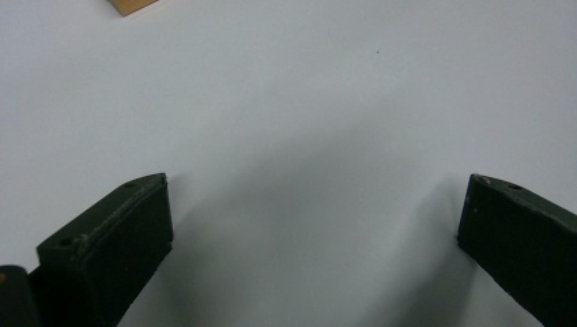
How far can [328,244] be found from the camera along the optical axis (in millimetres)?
101

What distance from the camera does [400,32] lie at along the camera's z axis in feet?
0.470

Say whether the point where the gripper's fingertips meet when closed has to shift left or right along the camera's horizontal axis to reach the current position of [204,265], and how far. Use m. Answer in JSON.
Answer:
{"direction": "left", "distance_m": 0.038}

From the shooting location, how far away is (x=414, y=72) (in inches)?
5.22

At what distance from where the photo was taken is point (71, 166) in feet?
0.374

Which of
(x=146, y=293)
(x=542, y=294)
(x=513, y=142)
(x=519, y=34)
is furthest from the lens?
(x=519, y=34)

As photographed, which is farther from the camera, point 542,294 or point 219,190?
point 219,190

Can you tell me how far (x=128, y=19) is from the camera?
14.9cm

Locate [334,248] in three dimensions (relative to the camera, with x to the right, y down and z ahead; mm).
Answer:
(15, 29, 100)

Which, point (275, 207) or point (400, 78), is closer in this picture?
point (275, 207)

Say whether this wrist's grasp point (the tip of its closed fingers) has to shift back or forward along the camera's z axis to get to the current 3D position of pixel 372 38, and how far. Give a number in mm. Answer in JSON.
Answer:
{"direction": "forward", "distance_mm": 28}

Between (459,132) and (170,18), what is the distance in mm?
146

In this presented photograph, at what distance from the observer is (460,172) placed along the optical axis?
0.112m

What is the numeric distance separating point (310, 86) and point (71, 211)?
0.346 ft

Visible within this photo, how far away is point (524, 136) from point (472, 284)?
2.58 inches

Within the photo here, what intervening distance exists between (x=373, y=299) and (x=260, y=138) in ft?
0.231

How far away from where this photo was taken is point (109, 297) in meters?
0.062

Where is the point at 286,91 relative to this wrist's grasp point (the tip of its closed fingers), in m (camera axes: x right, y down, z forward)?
(-0.011, -0.039, 0.015)

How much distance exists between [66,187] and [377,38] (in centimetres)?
14.8

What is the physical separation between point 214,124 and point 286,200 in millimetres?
44

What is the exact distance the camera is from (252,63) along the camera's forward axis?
13.6cm

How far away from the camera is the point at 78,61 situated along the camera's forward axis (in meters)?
0.137

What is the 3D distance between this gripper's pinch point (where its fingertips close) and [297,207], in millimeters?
13

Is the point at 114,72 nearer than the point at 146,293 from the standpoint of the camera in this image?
No

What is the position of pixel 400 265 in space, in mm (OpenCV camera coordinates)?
(37, 33, 97)

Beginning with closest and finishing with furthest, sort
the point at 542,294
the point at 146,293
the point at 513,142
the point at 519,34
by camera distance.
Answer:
the point at 542,294, the point at 146,293, the point at 513,142, the point at 519,34

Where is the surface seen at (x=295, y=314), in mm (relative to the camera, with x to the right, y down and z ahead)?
(2, 47, 92)
